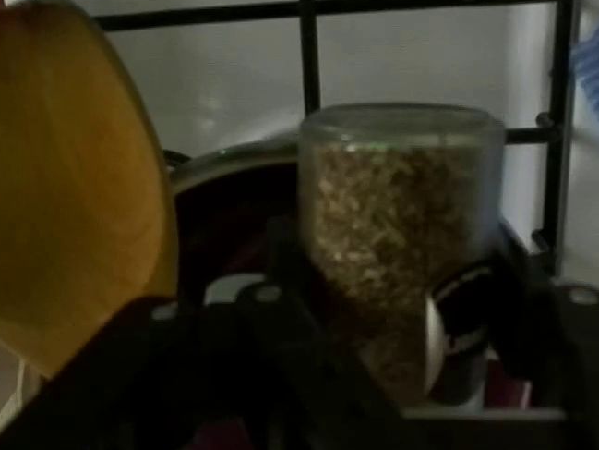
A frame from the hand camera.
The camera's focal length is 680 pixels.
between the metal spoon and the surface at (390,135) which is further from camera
No metal spoon visible
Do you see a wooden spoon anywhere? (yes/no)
Yes
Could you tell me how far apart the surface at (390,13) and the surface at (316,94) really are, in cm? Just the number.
5.4
